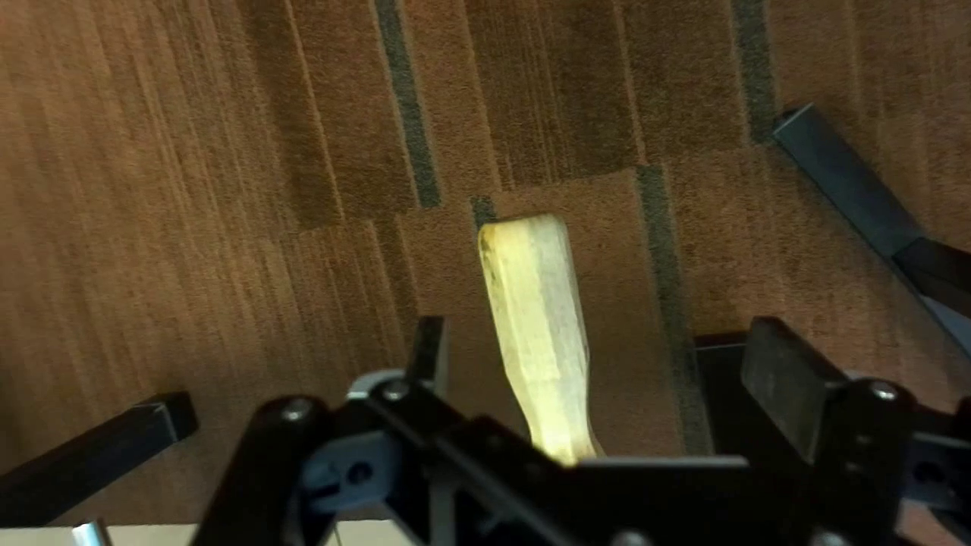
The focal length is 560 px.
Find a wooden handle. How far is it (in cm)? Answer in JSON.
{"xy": [524, 243], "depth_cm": 21.3}
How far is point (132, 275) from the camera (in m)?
1.367
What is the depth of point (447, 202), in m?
1.113
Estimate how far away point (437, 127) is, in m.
1.082
